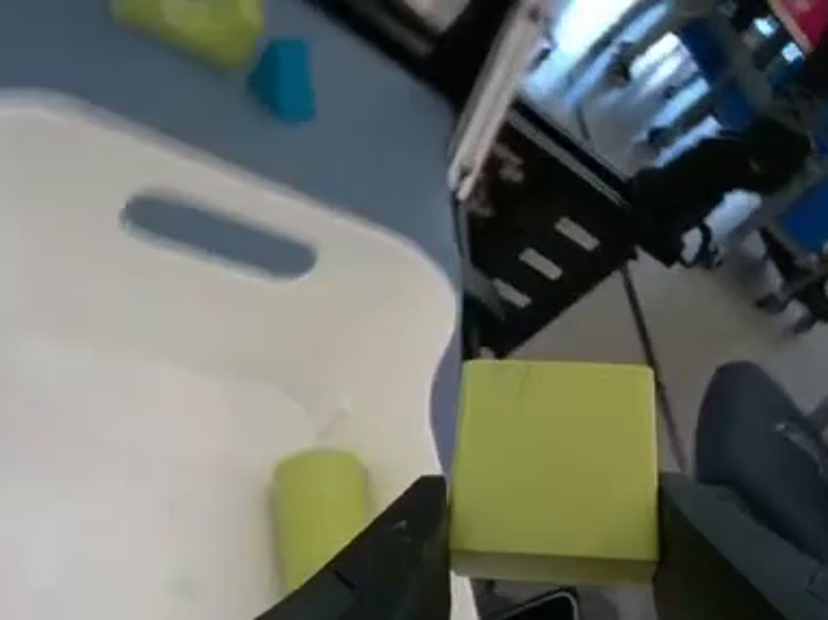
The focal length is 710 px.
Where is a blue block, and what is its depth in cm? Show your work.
Position in the image: (282, 74)
Endpoints: (250, 85), (311, 77)
Size in the image = sqrt((311 - 250)^2 + (85 - 77)^2) = 62 px
Actual size: about 3.1 cm
Distance from the camera = focal length * actual size / size in the image = 710 * 3.1 / 62 = 35.5 cm
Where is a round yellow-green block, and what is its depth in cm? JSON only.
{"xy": [321, 491], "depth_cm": 21.3}
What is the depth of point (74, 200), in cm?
17.5
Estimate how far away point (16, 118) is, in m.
0.15
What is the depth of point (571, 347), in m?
2.13
